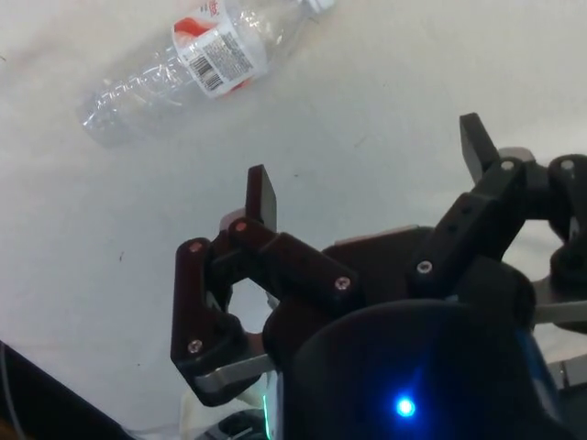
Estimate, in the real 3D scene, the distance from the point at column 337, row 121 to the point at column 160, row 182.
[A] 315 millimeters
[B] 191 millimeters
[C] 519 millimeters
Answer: B
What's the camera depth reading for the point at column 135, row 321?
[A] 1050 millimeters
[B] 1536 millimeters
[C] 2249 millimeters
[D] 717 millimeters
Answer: D
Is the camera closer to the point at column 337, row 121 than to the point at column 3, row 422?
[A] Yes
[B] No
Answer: A
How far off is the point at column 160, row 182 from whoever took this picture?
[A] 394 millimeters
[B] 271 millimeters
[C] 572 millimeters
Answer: C
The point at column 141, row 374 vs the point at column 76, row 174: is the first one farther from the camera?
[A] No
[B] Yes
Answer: B
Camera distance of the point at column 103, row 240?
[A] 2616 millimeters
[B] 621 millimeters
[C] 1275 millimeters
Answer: B
